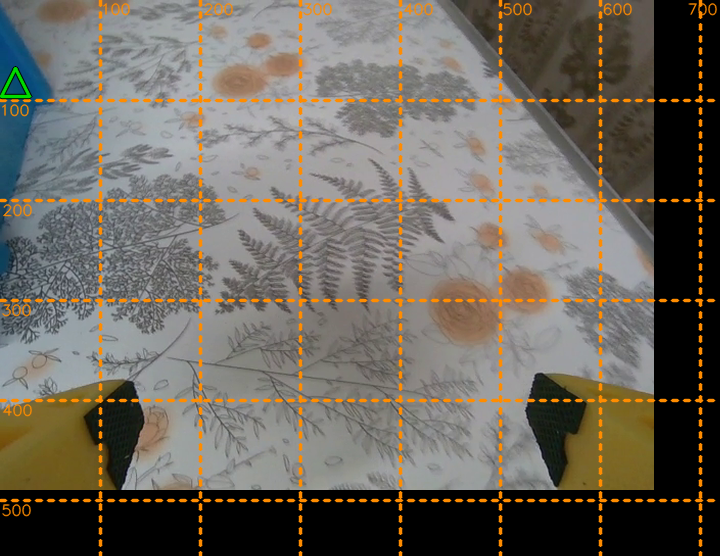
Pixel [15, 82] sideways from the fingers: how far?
20.9 centimeters to the left.
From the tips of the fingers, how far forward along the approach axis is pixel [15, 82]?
~21.7 centimeters.
